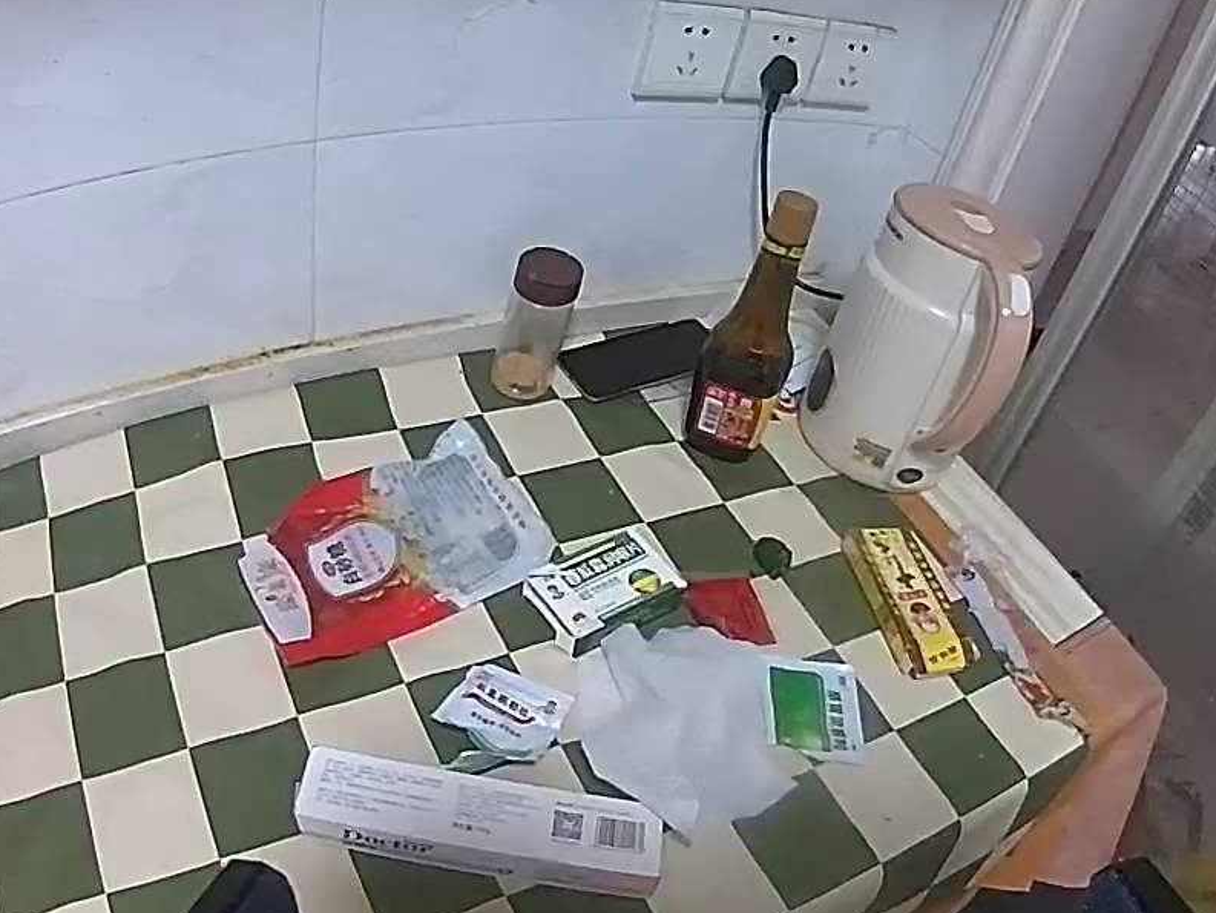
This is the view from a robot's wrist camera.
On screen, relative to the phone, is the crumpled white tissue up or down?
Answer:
down
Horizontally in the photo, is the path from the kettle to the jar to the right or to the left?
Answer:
left
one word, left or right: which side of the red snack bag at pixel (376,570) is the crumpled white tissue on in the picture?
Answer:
right
